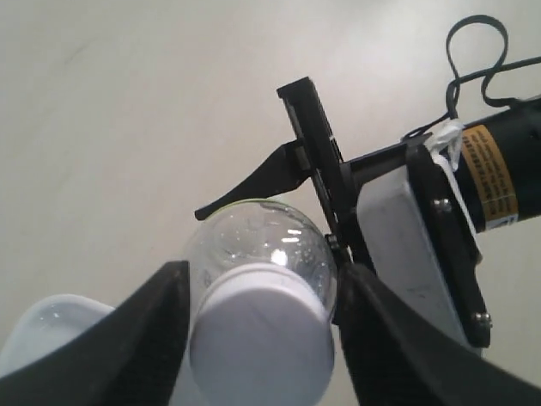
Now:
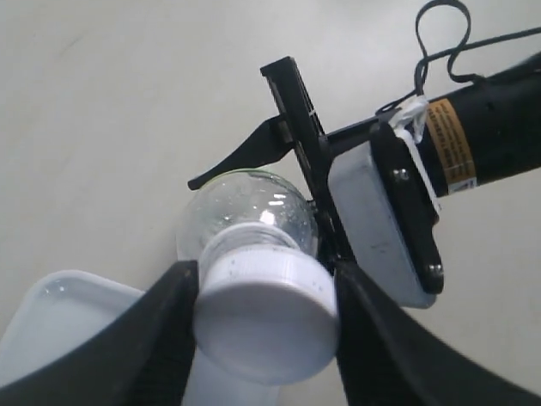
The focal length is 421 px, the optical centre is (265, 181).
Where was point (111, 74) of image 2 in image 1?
[116, 85]
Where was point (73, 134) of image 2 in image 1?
[74, 148]
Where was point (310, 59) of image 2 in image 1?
[323, 73]
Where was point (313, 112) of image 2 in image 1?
[333, 137]
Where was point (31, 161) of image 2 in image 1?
[29, 176]
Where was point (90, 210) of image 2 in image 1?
[90, 229]
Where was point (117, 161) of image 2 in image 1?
[120, 177]
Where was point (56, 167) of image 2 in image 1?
[55, 183]
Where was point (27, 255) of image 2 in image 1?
[21, 277]
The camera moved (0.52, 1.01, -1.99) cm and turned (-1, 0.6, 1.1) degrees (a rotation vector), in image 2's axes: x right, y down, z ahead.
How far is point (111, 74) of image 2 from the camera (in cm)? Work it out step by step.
Match in image 1: (116, 85)
Lens distortion: small
Corrected for the turn = (116, 85) rotated by (1, -0.6, -1.1) degrees = (108, 80)
Disparity in y = 80 - 74 = 6 px, too small to triangulate
Depth ≈ 39.5 cm
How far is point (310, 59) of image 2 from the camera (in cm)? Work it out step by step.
Match in image 1: (323, 73)
Lens distortion: small
Corrected for the turn = (323, 73) rotated by (1, -0.6, -1.1) degrees = (317, 64)
Disparity in x = 317 - 310 = 7 px, too small to triangulate
Depth ≈ 45.6 cm
